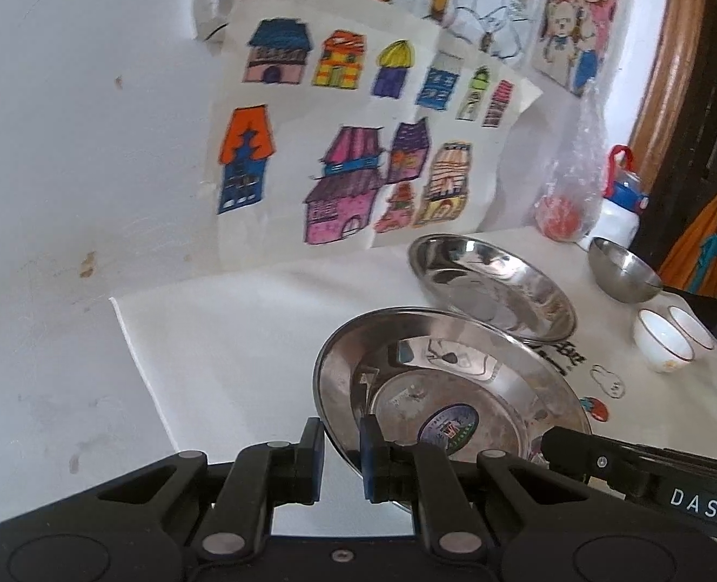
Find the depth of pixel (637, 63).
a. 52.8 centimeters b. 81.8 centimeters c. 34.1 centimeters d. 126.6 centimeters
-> a
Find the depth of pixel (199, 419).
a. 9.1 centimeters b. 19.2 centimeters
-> b
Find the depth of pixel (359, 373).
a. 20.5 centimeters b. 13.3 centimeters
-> a
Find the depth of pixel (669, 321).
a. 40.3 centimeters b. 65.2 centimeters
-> a
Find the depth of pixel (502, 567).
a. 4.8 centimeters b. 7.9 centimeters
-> a
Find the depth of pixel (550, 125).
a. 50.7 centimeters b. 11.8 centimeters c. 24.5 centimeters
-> a
